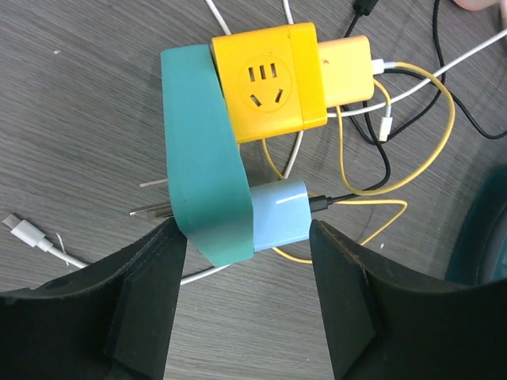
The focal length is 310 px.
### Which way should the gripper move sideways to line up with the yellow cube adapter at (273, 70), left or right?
right

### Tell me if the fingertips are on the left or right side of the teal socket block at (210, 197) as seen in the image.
right

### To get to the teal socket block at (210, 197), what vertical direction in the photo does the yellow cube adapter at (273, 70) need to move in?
down

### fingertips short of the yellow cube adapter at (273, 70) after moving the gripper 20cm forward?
no

